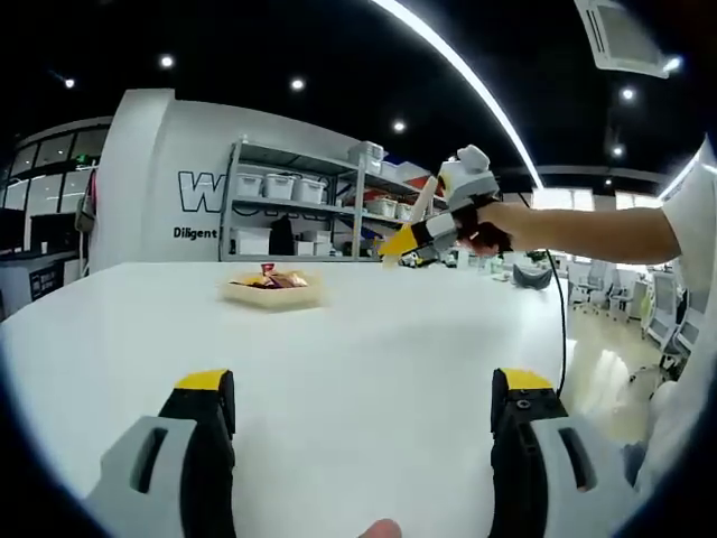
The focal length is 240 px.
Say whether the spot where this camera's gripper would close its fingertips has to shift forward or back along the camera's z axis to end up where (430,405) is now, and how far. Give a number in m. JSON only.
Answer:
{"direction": "forward", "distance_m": 0.027}

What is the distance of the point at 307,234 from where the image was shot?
9.526ft

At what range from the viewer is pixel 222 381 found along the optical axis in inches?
3.45

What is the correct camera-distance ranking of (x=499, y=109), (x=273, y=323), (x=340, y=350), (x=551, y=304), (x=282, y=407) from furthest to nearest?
(x=499, y=109)
(x=551, y=304)
(x=273, y=323)
(x=340, y=350)
(x=282, y=407)

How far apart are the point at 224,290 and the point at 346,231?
292.4cm

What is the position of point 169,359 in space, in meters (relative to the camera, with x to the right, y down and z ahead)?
(-0.185, 0.086, 0.156)

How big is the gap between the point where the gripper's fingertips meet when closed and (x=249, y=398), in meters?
0.093

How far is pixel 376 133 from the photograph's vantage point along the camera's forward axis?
347.4cm

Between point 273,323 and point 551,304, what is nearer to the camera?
point 273,323

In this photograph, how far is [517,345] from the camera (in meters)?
0.256

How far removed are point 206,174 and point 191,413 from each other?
2.923 meters

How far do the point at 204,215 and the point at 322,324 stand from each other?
263.8cm

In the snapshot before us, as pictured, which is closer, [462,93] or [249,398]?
[249,398]

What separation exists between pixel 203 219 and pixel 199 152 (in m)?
0.801

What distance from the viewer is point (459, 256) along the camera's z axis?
1.523 m

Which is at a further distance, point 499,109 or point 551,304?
point 499,109

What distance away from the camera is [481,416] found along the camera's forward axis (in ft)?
0.430

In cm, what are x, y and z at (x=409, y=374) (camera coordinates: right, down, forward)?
(4.2, 9.7, 19.9)

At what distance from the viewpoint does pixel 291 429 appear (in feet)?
0.384

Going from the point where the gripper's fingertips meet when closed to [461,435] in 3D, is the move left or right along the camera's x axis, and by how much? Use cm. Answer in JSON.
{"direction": "right", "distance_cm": 6.5}

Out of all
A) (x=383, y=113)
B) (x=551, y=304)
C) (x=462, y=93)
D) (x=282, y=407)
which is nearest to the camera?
(x=282, y=407)

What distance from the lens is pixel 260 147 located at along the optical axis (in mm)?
1995

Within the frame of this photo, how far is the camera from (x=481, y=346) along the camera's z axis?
0.853 ft

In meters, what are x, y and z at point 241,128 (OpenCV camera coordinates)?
(-1.517, -1.742, 2.267)

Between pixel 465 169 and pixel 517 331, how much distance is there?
25.9 centimetres

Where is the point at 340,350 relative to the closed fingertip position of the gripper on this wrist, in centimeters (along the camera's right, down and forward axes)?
(-2.3, 3.7, 12.1)

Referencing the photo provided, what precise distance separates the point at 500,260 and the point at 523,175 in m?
4.337
